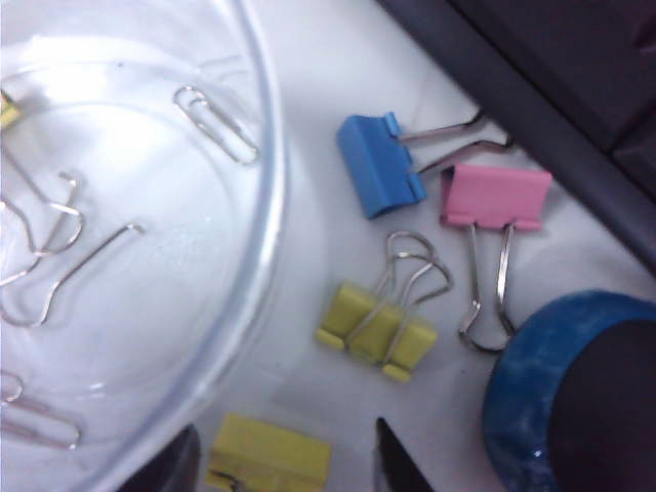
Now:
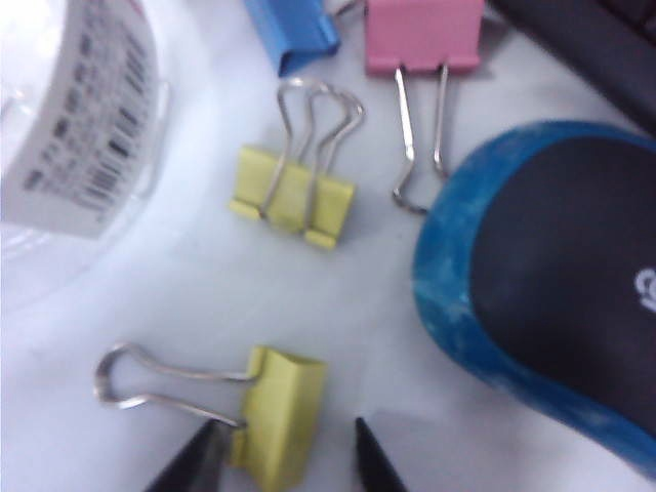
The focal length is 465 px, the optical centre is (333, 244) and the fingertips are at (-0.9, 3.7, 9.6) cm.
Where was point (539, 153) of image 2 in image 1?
[607, 329]
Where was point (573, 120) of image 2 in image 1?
[628, 296]
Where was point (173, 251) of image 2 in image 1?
[257, 369]
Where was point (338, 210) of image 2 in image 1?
[419, 351]
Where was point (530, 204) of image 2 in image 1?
[602, 377]
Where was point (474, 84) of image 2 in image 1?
[531, 240]
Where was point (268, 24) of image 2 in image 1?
[369, 179]
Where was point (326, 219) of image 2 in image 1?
[406, 357]
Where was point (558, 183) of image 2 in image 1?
[625, 361]
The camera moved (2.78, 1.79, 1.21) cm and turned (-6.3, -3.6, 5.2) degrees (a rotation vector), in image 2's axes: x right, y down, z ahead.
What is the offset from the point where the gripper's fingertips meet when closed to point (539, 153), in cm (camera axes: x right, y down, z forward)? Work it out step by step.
Same point in image 1: (607, 329)
Lens distortion: small
Corrected for the turn = (607, 329) rotated by (6.3, 3.6, -5.2) degrees = (649, 252)
Disparity in x = 649 - 539 = 110 px
Pixels from centre = 649 - 333 = 316 px
Depth = (focal length * move right - pixels from centre * move ahead) / disparity = (465 * 2.78 - 316 * 1.21) / 110 = (1292.7 - 382.36) / 110 = 910.34 / 110 = 8.3 cm
Right of the camera = (x - centre x) * depth / focal length = (539 - 333) * 8.3 / 465 = 3.7 cm
Down from the camera = (y - centre y) * depth / focal length = (153 - 244) * 8.3 / 465 = -1.6 cm
Offset = (right, down, depth) - fingertips = (3.7, -1.6, 8.3) - (-0.9, 3.7, 9.6) = (4.6, -5.3, -1.3) cm
Between the fingers? no
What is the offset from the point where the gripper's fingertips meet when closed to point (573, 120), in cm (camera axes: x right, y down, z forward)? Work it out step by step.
Same point in image 1: (628, 296)
Lens distortion: small
Corrected for the turn = (628, 296) rotated by (6.3, 3.6, -5.2) degrees = (671, 217)
Disparity in x = 671 - 573 = 98 px
Pixels from centre = 671 - 333 = 338 px
Depth = (focal length * move right - pixels from centre * move ahead) / disparity = (465 * 2.78 - 338 * 1.21) / 98 = (1292.7 - 408.98) / 98 = 883.72 / 98 = 9.0 cm
Right of the camera = (x - centre x) * depth / focal length = (573 - 333) * 9.0 / 465 = 4.6 cm
Down from the camera = (y - centre y) * depth / focal length = (120 - 244) * 9.0 / 465 = -2.4 cm
Offset = (right, down, depth) - fingertips = (4.6, -2.4, 9.0) - (-0.9, 3.7, 9.6) = (5.5, -6.1, -0.6) cm
Between the fingers? no
